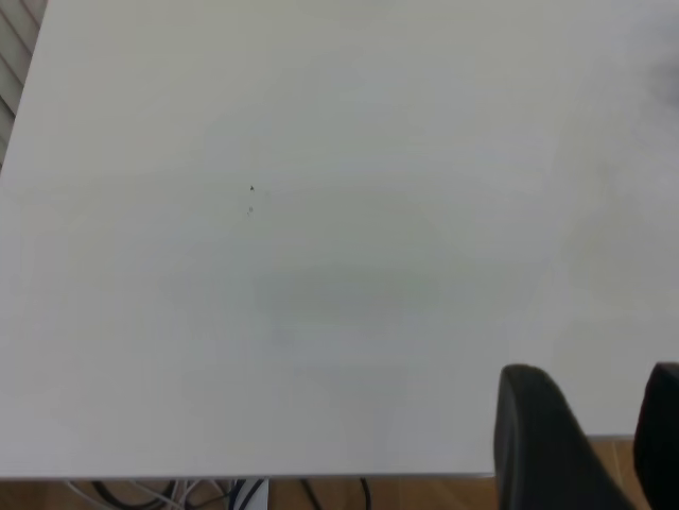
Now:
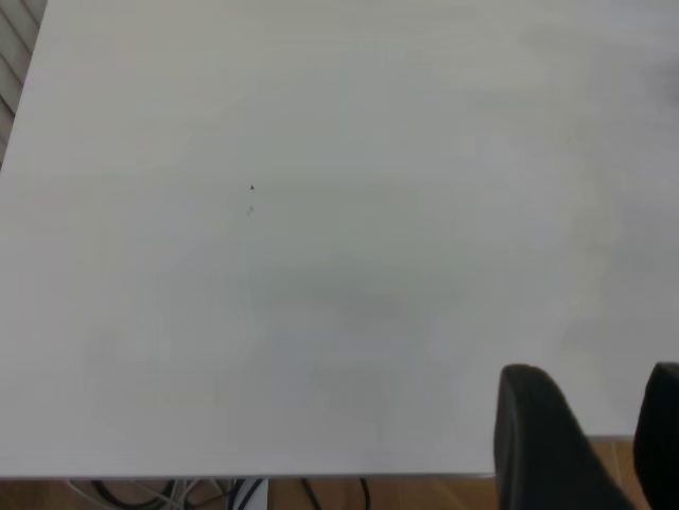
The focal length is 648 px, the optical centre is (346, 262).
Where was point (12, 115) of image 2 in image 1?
[12, 116]
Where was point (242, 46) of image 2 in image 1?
[242, 47]
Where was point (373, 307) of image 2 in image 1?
[373, 308]
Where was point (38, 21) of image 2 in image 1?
[38, 22]
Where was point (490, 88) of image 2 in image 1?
[489, 89]
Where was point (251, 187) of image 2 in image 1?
[251, 187]
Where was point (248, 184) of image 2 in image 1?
[248, 184]
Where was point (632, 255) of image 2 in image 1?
[631, 256]
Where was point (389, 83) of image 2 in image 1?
[389, 84]
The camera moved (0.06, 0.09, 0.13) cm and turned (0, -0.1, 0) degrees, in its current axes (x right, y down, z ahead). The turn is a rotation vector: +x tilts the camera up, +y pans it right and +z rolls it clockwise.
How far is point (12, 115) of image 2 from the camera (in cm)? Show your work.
In image 1: (12, 116)
Lens distortion: small
Corrected for the turn = (12, 116) rotated by (0, 0.1, 0) degrees = (13, 116)
Shift in x = 13 − 12 = 1 px, too small to triangulate
Depth by eye ≈ 62.8 cm
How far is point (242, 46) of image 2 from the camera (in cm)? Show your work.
In image 1: (242, 47)
Lens distortion: small
Corrected for the turn = (242, 47) rotated by (0, 0.1, 0) degrees = (243, 47)
Shift in x = 243 − 242 = 1 px, too small to triangulate
Depth by eye ≈ 62.8 cm
